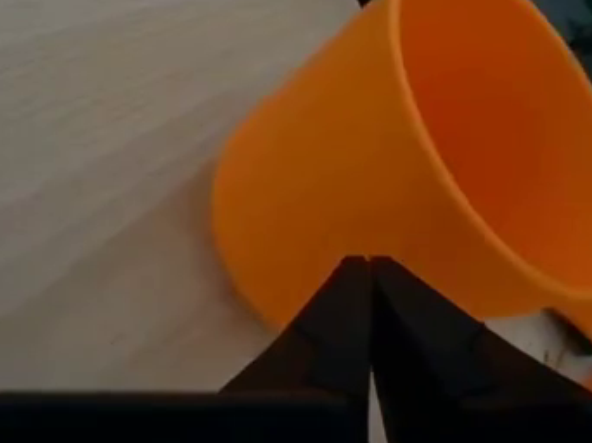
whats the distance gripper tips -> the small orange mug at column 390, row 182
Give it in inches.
1
